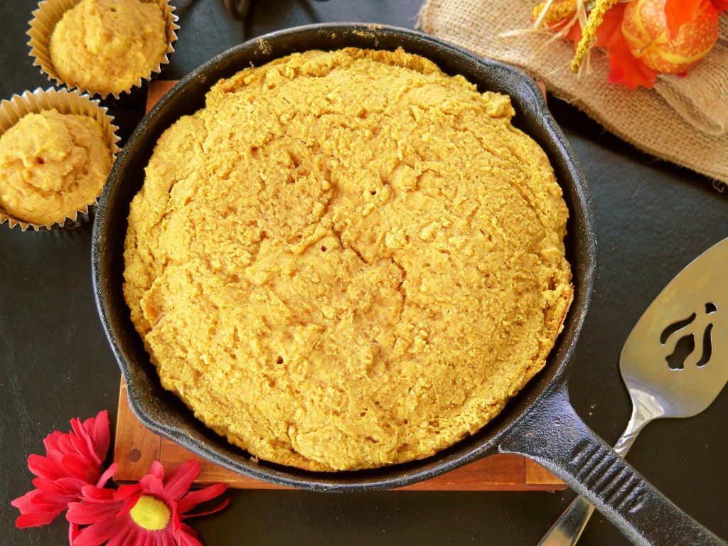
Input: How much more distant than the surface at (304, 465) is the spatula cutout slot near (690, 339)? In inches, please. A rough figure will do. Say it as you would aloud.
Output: four inches
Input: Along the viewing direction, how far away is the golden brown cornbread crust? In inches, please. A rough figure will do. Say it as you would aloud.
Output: nineteen inches
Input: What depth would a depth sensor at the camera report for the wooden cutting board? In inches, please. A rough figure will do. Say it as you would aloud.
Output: twenty-one inches
